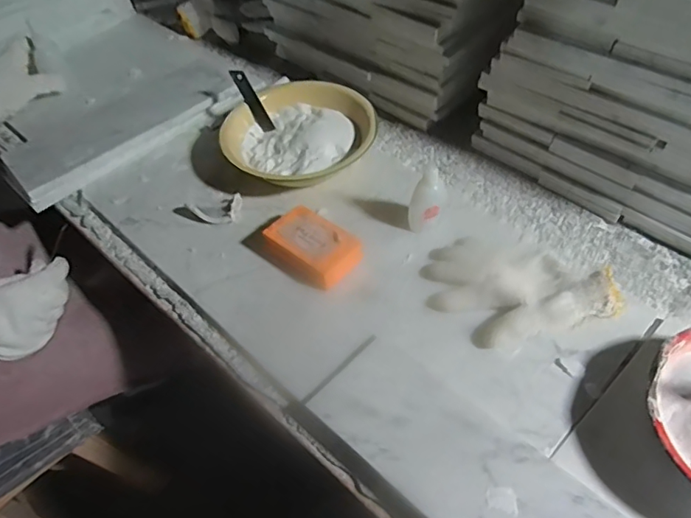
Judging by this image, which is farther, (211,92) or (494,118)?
(211,92)

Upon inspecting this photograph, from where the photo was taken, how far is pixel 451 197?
61.3 cm

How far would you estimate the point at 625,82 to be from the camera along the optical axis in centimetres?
50.1

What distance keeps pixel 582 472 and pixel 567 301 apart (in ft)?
0.523

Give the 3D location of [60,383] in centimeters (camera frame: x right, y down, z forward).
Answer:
(-35.0, 15.6, 62.3)

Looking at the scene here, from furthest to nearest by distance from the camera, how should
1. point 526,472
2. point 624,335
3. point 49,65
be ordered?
1. point 49,65
2. point 624,335
3. point 526,472

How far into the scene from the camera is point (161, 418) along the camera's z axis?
36.89 inches

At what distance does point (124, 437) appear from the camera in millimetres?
915

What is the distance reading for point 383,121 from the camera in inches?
28.63

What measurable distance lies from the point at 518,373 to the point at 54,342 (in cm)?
53.8

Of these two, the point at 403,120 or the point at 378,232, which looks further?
the point at 403,120

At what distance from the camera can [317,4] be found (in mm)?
708

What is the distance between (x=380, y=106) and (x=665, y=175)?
37.1cm

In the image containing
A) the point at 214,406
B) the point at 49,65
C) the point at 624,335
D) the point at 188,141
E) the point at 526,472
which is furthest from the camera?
the point at 214,406

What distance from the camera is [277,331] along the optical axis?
499mm

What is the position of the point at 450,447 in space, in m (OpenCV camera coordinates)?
(0.087, 0.157, 0.401)

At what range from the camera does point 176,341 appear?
2.261 ft

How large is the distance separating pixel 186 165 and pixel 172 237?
0.402ft

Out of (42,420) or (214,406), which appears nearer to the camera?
(42,420)

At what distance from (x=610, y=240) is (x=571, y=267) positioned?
0.088 m

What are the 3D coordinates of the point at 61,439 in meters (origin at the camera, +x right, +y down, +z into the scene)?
(-0.353, 0.228, 0.624)

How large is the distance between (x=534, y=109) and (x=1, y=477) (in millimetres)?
757

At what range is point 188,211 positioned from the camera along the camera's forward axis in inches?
24.20
